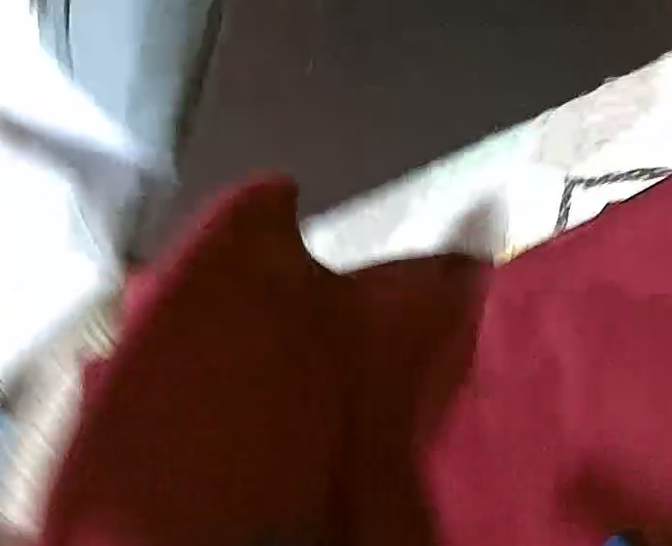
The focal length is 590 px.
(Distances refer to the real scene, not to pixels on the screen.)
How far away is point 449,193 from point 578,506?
24.4cm

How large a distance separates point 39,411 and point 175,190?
0.342 meters

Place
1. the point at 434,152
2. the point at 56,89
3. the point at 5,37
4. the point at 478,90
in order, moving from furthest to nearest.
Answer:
1. the point at 56,89
2. the point at 5,37
3. the point at 434,152
4. the point at 478,90

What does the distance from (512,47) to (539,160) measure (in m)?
0.084

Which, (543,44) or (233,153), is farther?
(233,153)

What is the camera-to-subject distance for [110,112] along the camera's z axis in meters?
0.563

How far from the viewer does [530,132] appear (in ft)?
1.095

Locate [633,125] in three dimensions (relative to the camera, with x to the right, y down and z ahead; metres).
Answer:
(0.142, -0.079, 0.263)

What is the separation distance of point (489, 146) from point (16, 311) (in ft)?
1.972

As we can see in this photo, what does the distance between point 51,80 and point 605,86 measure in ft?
2.101

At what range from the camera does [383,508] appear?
0.176 metres

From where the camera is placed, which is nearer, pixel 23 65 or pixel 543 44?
pixel 543 44

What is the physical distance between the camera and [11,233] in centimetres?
65.4

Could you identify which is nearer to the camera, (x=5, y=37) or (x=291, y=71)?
(x=291, y=71)

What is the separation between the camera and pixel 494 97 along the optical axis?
363 millimetres

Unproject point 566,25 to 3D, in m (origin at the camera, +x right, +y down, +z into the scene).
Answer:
(0.126, -0.151, 0.309)

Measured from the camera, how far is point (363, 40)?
1.233 feet

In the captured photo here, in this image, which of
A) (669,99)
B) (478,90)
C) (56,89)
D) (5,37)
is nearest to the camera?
(669,99)

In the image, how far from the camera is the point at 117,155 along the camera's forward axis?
748 mm

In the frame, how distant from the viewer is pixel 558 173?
0.282m

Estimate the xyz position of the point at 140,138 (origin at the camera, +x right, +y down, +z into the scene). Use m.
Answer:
(-0.197, -0.139, 0.561)

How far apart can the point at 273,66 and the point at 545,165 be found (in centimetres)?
22.4

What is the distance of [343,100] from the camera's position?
0.419m
